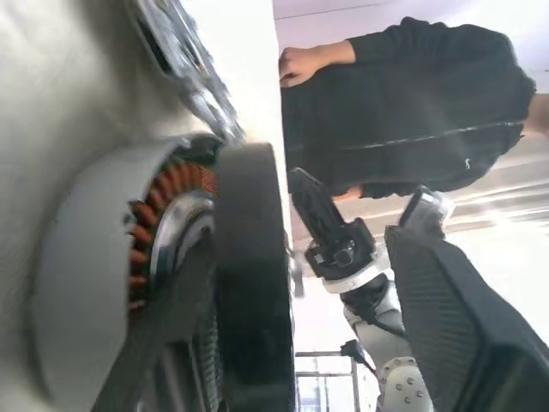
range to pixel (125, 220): 7.9 centimeters
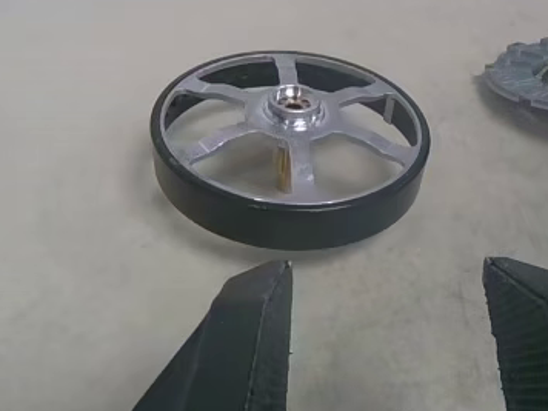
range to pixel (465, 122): 22.6 centimeters
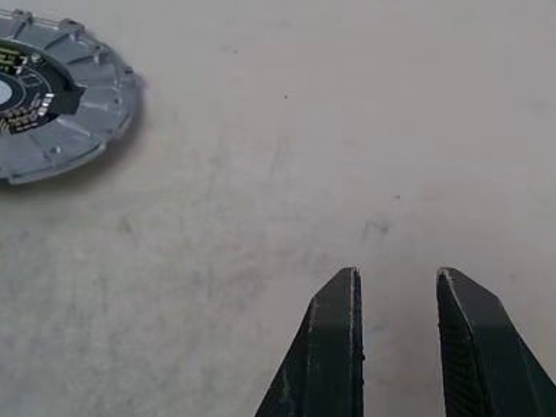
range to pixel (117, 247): 16.6 centimeters
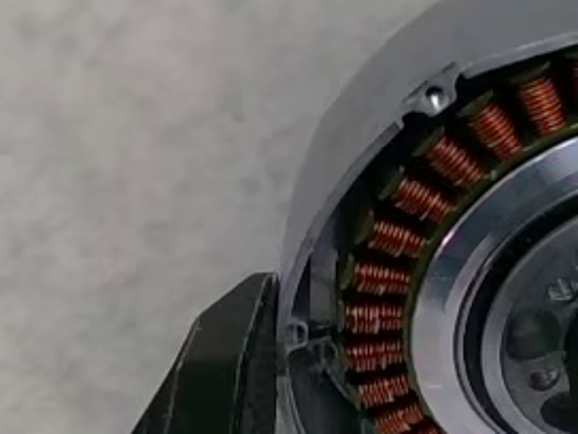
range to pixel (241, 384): 7.7 centimeters
